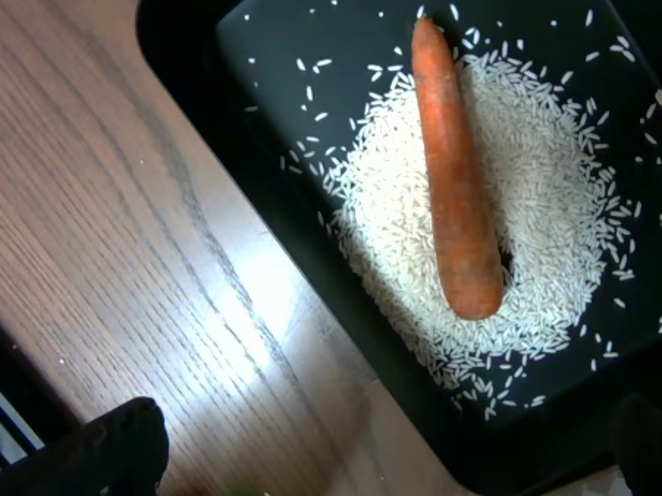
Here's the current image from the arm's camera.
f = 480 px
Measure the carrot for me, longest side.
0.131 meters.

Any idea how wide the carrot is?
0.022 meters.

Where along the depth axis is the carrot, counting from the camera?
0.206 meters.

